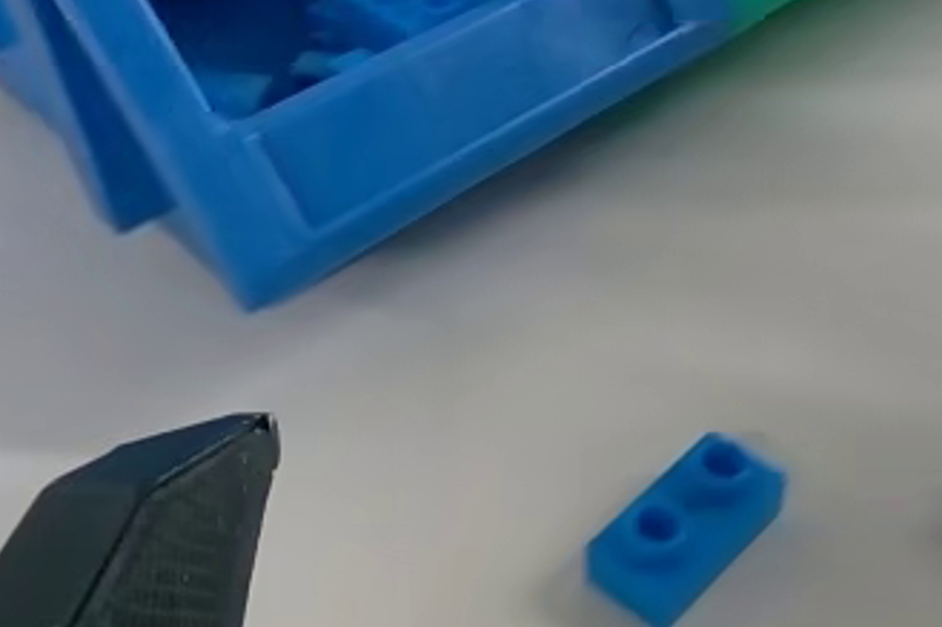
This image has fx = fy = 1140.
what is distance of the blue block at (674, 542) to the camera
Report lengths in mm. 170
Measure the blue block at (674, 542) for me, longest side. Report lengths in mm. 32
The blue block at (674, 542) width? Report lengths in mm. 17
